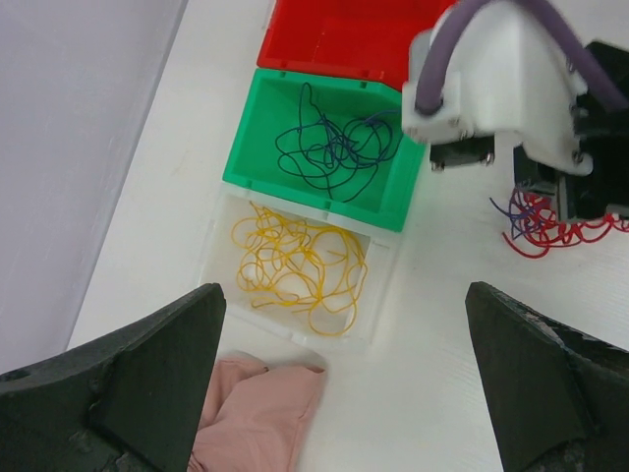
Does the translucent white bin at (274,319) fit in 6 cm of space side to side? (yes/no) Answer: No.
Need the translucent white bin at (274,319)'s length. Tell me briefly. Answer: I make the translucent white bin at (274,319) about 18.1 cm.
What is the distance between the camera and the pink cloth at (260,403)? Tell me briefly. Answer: Estimated at 41.6 cm.
